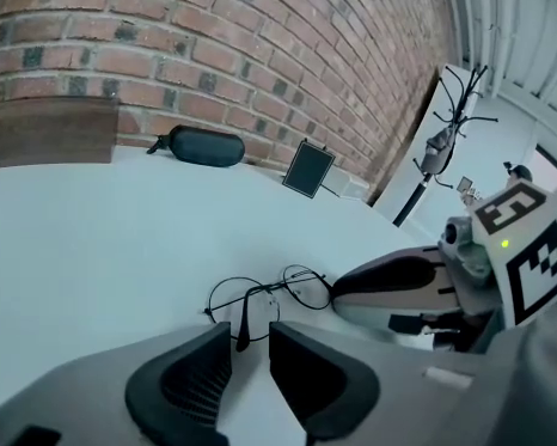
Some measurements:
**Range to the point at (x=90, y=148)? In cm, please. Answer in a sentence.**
In camera coordinates, the point at (x=90, y=148) has a depth of 16.8 cm.

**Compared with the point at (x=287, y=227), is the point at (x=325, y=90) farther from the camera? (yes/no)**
Yes.

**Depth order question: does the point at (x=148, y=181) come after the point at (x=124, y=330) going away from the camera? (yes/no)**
Yes.

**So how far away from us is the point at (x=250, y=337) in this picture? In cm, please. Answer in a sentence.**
The picture puts the point at (x=250, y=337) at a depth of 11.3 cm.

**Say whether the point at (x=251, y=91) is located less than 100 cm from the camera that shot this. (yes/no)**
Yes.

